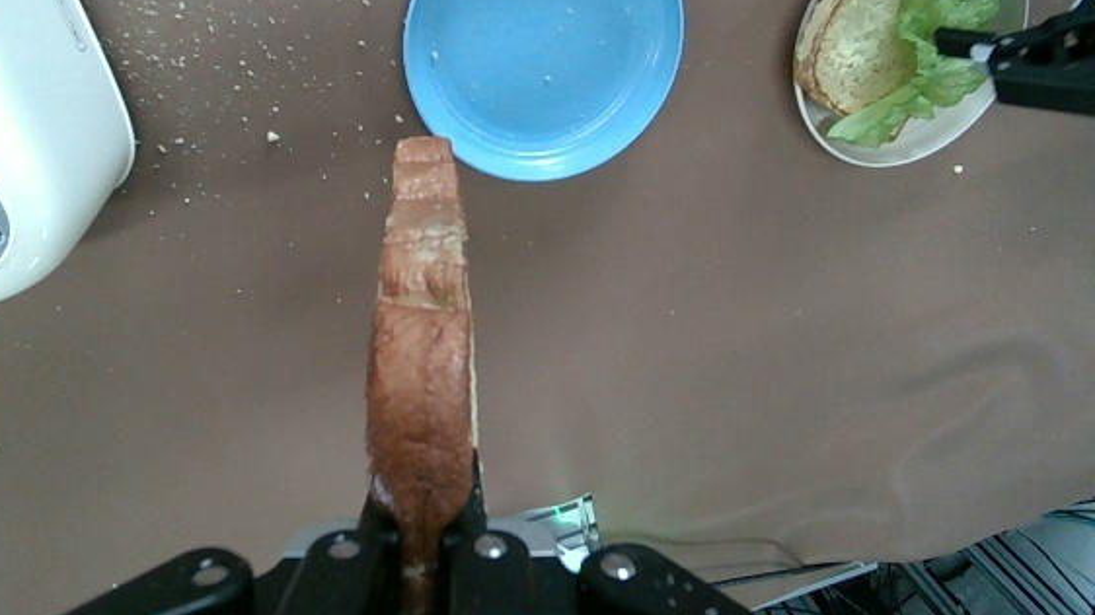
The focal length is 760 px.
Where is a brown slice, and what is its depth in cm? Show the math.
Position in the image: (421, 380)
Endpoints: (367, 398), (474, 398)
Size in pixels = 474 - 367 = 107 px
True size ≈ 1.8 cm
Distance = focal length · true size / size in pixels = 760 · 1.8 / 107 = 12.8 cm
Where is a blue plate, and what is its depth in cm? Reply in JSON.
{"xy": [542, 39], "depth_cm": 53.0}
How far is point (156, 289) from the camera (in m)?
0.55
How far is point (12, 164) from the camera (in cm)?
34.4
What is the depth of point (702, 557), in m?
0.79
